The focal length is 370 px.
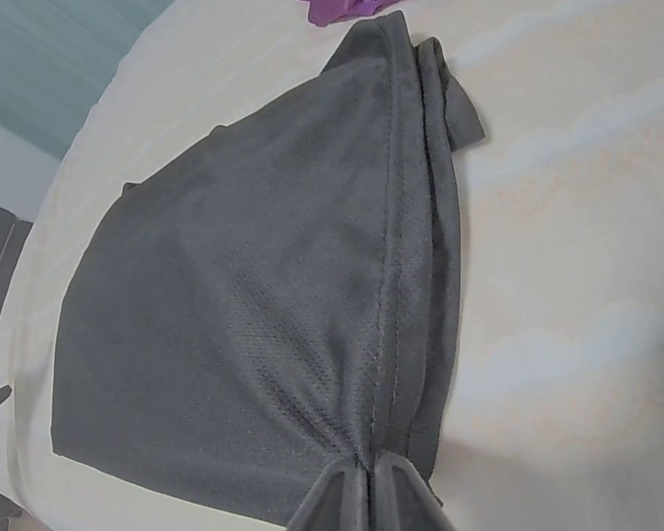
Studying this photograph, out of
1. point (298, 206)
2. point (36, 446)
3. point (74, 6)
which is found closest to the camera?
point (298, 206)

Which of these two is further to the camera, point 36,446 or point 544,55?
point 36,446

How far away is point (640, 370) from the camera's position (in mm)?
79

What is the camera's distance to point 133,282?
23.0 centimetres

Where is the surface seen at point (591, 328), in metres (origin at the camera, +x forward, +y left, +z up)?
(0.092, -0.075, -0.018)

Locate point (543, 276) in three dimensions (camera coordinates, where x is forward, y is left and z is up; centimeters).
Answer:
(10.6, -6.7, -0.4)

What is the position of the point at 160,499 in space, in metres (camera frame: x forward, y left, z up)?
(0.163, 0.090, -0.120)

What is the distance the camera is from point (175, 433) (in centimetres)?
16.1

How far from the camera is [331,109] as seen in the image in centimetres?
18.1

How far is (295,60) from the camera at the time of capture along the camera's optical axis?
0.272 m

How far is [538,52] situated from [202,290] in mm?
196

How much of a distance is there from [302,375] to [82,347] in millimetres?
214

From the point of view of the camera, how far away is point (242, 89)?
1.002ft

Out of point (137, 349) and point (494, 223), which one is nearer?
point (494, 223)

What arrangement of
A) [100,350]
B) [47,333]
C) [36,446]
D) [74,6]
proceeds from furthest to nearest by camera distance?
[74,6]
[47,333]
[36,446]
[100,350]

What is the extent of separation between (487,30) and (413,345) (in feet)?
0.551

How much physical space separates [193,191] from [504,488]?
22.5cm

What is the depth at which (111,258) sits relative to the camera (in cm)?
26.8

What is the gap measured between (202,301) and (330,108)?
0.115 m

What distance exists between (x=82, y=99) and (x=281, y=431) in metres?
2.309

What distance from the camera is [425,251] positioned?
0.122 m

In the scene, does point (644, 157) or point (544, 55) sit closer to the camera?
point (644, 157)

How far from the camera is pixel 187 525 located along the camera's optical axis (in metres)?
0.147
